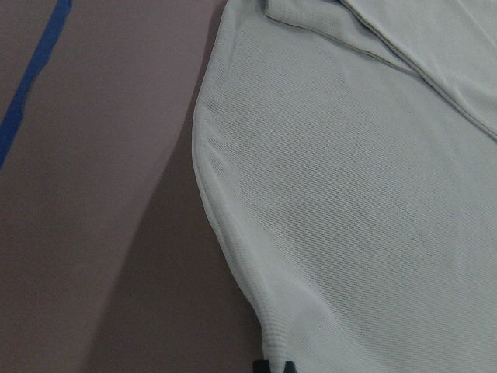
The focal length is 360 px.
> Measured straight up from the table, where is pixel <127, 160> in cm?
about 0.0 cm
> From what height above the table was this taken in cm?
about 25.7 cm
